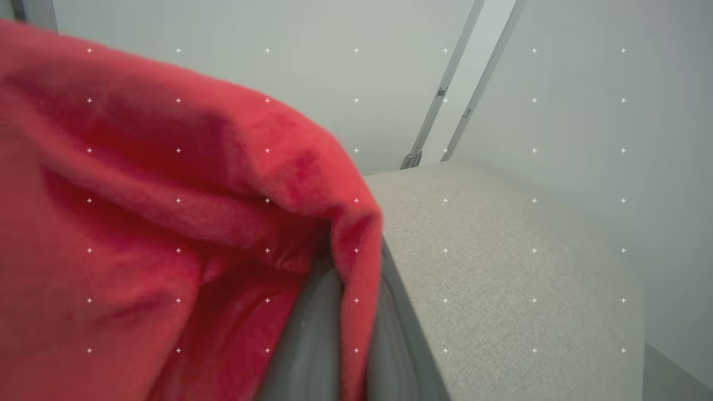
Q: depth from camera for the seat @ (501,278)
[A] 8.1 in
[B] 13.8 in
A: B
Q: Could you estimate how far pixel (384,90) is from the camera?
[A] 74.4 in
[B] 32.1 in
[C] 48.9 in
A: B
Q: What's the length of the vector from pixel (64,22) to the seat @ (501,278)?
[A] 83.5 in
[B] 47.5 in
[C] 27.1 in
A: C
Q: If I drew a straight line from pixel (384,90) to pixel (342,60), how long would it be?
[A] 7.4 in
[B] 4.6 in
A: A
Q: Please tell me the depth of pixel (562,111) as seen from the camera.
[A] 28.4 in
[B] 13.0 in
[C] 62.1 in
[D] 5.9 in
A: A
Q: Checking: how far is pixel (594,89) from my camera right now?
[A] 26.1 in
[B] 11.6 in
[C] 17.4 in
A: A
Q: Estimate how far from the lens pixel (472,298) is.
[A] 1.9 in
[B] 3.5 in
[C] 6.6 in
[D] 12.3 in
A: D
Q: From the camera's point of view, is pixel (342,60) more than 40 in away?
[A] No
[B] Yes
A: A
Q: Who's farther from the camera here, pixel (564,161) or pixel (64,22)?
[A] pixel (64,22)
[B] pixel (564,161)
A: B
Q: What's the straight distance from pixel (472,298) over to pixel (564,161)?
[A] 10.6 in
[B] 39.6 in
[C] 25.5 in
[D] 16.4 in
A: C
